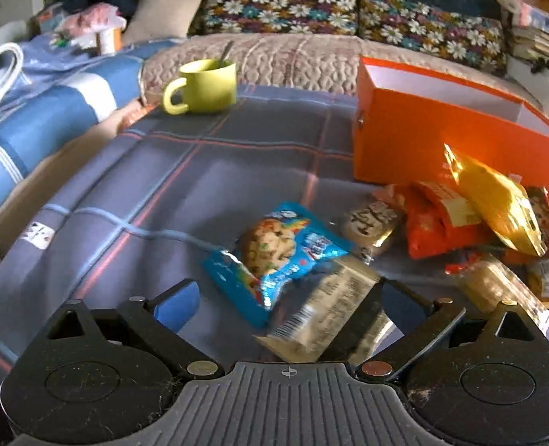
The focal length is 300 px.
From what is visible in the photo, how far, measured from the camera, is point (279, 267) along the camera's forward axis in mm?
187

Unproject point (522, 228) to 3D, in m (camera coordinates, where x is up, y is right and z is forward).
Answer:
(-0.006, 0.188, 0.167)

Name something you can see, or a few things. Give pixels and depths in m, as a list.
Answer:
- yellow-green mug [203,87]: 0.387 m
- blue cookie packet [275,250]: 0.196 m
- blurred beige packet [327,317]: 0.167 m
- open orange box [448,138]: 0.235 m

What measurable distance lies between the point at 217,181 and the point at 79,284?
6.48 inches

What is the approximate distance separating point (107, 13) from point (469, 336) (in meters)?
1.640

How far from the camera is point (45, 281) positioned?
18.9 cm

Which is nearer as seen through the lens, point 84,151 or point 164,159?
point 164,159

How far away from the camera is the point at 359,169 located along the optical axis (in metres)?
0.283

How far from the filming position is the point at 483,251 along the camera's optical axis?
0.200 meters

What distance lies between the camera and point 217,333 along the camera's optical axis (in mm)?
175

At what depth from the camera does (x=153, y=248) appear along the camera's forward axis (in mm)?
225

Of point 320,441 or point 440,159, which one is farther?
point 440,159

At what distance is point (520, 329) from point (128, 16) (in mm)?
1708

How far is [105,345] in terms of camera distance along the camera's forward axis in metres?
0.063

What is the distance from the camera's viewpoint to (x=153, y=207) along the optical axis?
0.860ft

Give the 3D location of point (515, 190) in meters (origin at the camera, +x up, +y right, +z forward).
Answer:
(0.024, 0.185, 0.173)

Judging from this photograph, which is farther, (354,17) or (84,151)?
(354,17)

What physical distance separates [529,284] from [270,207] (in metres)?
0.246
